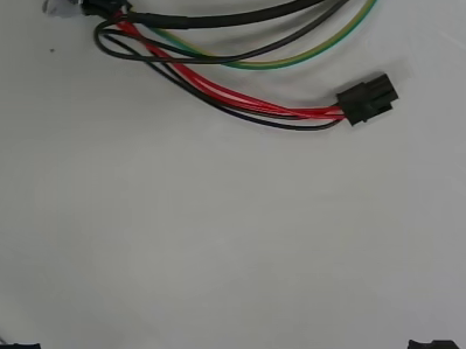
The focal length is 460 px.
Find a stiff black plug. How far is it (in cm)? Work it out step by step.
Location: (368, 97)
Edge pixels: (343, 111), (393, 86)
Size in the image = √((393 - 343)² + (111 - 86)²) = 56 px
Actual size ≈ 2.6 cm
Depth = focal length × actual size / size in the image = 460 × 2.6 / 56 = 21.4 cm
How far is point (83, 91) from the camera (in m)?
0.246
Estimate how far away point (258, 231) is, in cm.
27.2
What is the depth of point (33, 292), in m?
0.328
